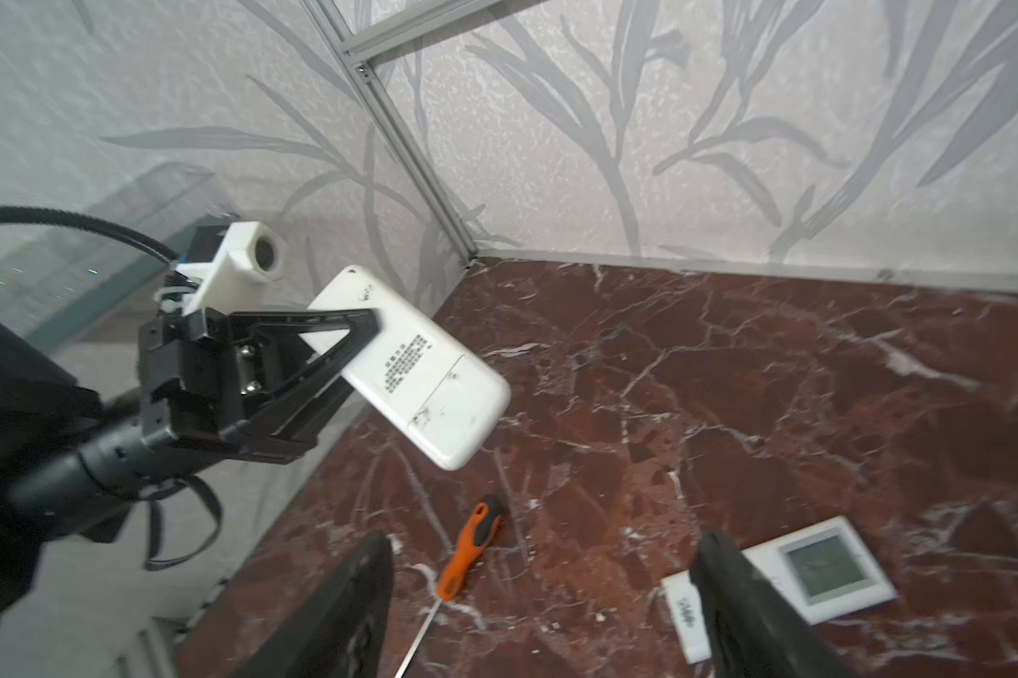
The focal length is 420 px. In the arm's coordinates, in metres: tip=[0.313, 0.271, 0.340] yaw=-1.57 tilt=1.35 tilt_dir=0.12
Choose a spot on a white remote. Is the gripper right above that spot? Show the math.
White remote: pixel (421, 373)
Where the gripper would land: below the image
Offset right in the image ≈ -0.091 m
Offset up in the image ≈ 0.117 m
Image right, in the arm's axes = (cos(yaw), sin(yaw)) = (cos(-1.57), sin(-1.57)) = (0.001, -1.000)
Image up, in the arm's axes = (-sin(yaw), cos(yaw)) = (1.000, 0.001)
Move = offset right × image right + offset up × image up = -0.091 × (0.001, -1.000) + 0.117 × (1.000, 0.001) = (0.117, 0.091) m
New position = tip + move = (0.313, 0.271) + (0.117, 0.091) = (0.430, 0.362) m
Length of the move = √(0.117² + 0.091²) = 0.148 m
Lined up (within 0.02 m)? 0.148 ≥ 0.02, so no
